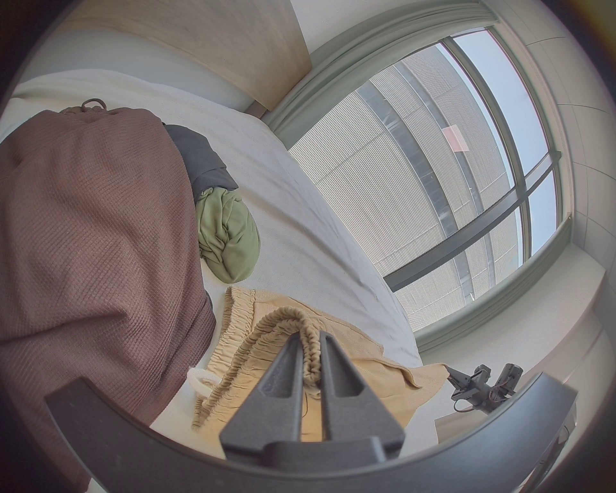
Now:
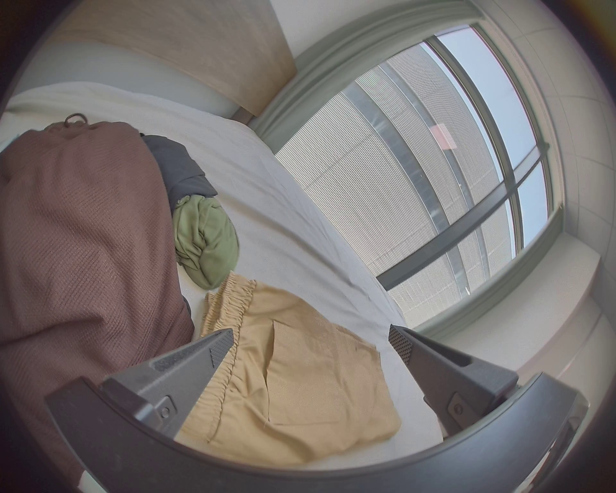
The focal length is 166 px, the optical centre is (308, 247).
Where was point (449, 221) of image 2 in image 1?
[458, 226]
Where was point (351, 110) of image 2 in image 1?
[365, 109]
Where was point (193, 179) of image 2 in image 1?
[216, 171]
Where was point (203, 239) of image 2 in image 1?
[227, 233]
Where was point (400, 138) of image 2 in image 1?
[413, 139]
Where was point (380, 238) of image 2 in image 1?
[388, 238]
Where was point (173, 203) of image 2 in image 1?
[196, 194]
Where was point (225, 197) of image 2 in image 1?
[243, 191]
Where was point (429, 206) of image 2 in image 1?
[438, 209]
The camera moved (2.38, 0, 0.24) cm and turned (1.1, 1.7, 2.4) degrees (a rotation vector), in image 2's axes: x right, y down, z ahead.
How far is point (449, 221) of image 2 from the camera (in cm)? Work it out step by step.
Match in image 1: (458, 226)
Lens distortion: too large to triangulate
Depth ≈ 116.0 cm
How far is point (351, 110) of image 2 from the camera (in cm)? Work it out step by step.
Match in image 1: (365, 109)
Lens distortion: too large to triangulate
Depth ≈ 89.6 cm
